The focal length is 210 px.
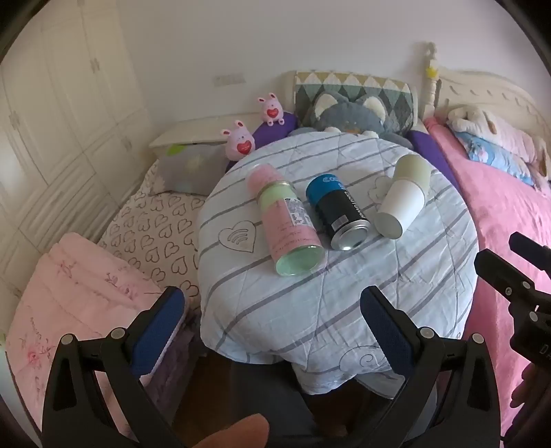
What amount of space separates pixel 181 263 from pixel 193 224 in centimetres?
21.9

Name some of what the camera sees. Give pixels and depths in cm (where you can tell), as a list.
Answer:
- white paper cup (401, 202): 27.4 cm
- heart-print bed (155, 234): 98.8 cm
- pink blanket (510, 221)
- pale green cup (413, 168): 30.4 cm
- round table (344, 293): 25.8 cm
- grey plush toy (348, 115): 86.1 cm

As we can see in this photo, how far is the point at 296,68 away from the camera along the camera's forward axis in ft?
3.401

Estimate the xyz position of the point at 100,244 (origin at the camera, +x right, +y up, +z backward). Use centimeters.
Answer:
(-107.4, -11.1, -102.0)

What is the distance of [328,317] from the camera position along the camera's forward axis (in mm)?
240

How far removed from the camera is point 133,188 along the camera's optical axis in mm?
1659

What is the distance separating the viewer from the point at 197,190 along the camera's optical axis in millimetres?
1125

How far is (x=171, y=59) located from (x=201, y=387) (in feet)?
6.972

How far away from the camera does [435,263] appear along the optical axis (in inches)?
9.88

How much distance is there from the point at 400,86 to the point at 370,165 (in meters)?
0.867

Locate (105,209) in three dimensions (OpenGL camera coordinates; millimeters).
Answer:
(-1399, 152, -1392)

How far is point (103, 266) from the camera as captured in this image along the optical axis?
0.647 meters

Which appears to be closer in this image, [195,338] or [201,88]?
[195,338]

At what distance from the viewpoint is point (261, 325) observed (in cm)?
25.1

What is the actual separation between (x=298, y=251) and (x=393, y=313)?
171mm

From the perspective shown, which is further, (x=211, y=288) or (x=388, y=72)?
(x=388, y=72)

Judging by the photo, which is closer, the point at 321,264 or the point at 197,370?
the point at 321,264

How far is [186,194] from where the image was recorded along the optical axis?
1.161 meters
